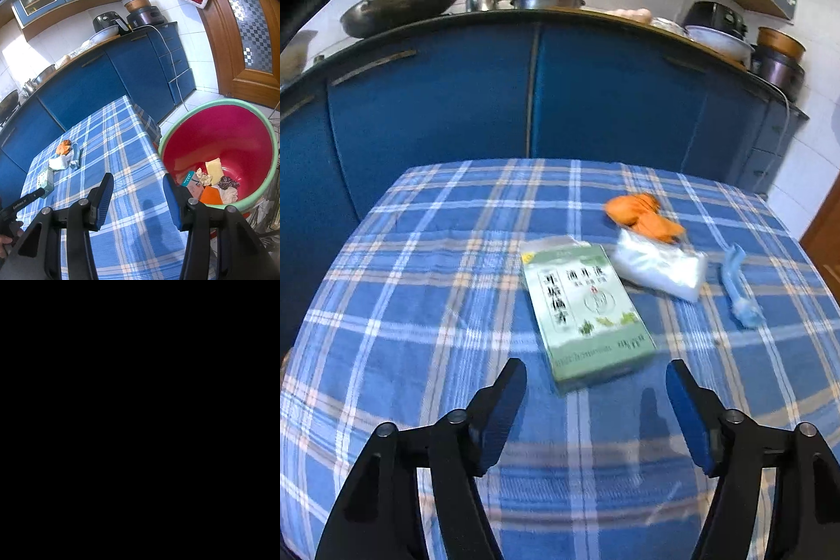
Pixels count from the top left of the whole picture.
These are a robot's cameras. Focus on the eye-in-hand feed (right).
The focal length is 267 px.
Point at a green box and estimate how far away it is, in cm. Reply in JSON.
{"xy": [587, 318], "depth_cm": 14.0}
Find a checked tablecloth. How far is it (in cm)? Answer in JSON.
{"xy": [432, 301], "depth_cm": 16.4}
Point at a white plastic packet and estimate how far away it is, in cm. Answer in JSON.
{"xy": [661, 266], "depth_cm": 18.1}
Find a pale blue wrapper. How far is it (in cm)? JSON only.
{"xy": [737, 286], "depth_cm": 20.2}
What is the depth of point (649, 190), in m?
0.304
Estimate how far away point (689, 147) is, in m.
0.669
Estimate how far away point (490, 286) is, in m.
0.181
